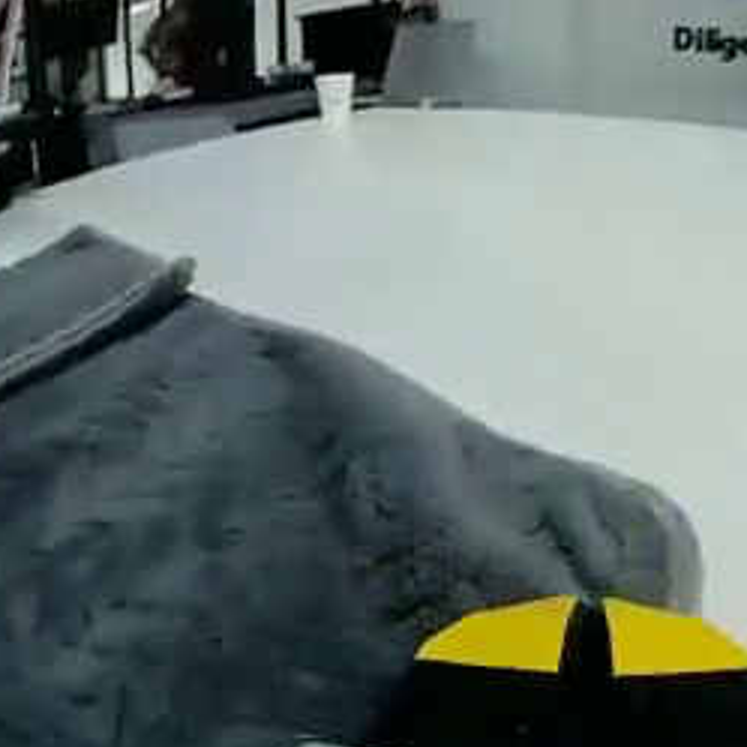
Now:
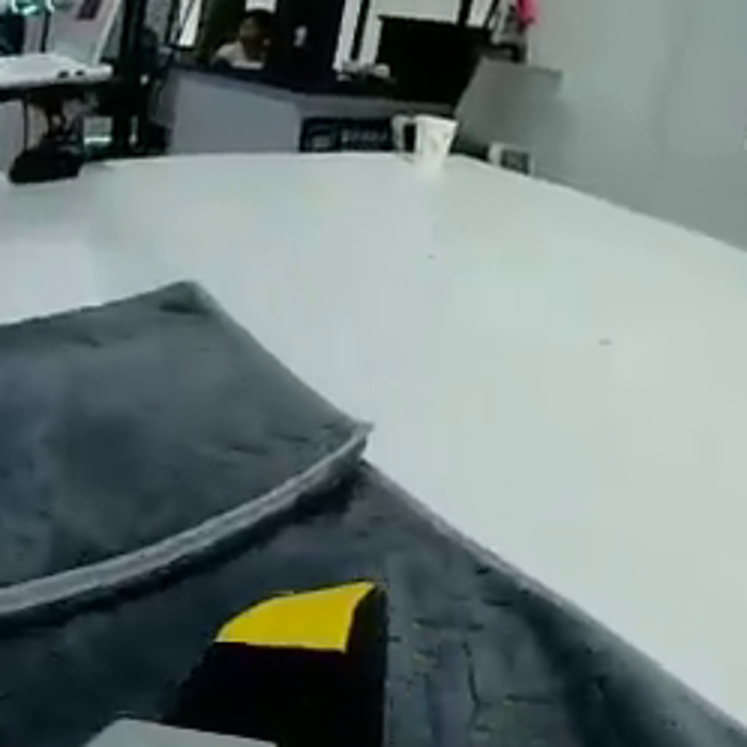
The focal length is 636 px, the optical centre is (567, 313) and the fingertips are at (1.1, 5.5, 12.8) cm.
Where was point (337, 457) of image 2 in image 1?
[154, 279]
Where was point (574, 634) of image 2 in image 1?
[312, 354]
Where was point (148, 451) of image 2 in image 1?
[26, 325]
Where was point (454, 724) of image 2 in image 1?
[190, 436]
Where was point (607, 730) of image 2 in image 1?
[312, 418]
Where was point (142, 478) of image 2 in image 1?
[17, 339]
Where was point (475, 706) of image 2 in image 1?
[212, 422]
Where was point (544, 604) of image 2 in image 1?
[296, 340]
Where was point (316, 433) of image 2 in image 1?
[156, 282]
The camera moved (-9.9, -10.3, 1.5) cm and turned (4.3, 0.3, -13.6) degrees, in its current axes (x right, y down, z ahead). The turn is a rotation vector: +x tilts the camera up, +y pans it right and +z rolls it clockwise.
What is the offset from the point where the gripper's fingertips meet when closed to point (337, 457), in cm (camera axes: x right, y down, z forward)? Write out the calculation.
Same point in image 1: (154, 279)
Lens distortion: too large to triangulate
Depth by eye ≈ 24.6 cm
Right of the camera ≈ -9.5 cm
Down from the camera ≈ 5.9 cm
From the fingertips = (right, down, depth) - fingertips = (-9.5, 5.9, 24.6) - (1.1, 5.5, 12.8) = (-10.6, 0.4, 11.8) cm
Would closing now pinch that exact spot? no
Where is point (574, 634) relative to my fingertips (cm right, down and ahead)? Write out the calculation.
Same point in image 1: (312, 354)
Lens distortion: too large to triangulate
Depth by eye ≈ 20.3 cm
Right of the camera ≈ 0.3 cm
Down from the camera ≈ 11.2 cm
From the fingertips = (right, down, depth) - fingertips = (0.3, 11.2, 20.3) - (1.1, 5.5, 12.8) = (-0.8, 5.7, 7.5) cm
Would closing now pinch that exact spot? no
